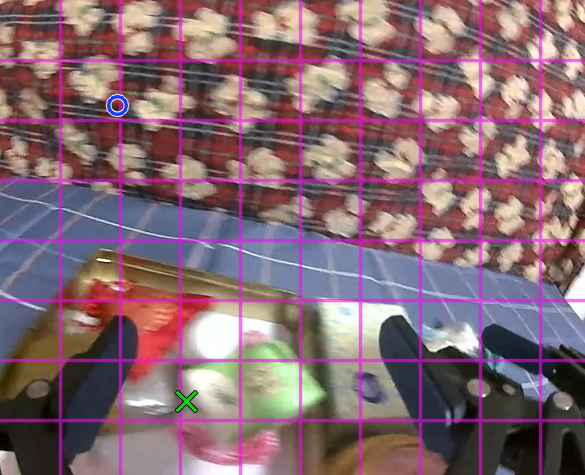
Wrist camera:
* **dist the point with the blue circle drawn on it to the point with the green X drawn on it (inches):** 15.3
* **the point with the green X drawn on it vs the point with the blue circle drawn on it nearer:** point with the green X drawn on it
